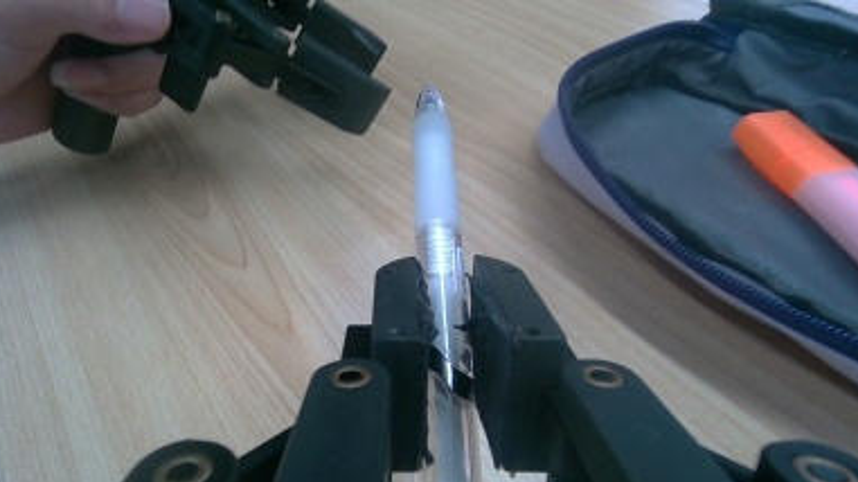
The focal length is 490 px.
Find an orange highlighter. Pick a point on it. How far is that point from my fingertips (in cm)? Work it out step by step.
Where the fingertips would meet: at (443, 298), depth ≈ 11.2 cm
Orange highlighter: at (789, 152), depth ≈ 18.9 cm
Forward = object depth - fingertip depth = 18.9 - 11.2 = 7.7 cm
Right of the fingertips ≈ 14.1 cm
Down from the fingertips ≈ -5.2 cm
Distance = √(forward² + right² + down²) = √(7.7² + 14.1² + (-5.2)²) = 16.9 cm
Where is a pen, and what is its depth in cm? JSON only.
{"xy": [453, 435], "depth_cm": 8.4}
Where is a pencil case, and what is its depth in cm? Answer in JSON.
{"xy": [658, 93], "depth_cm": 23.8}
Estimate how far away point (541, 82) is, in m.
0.27
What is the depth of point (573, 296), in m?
0.18
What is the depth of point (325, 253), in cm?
20.1
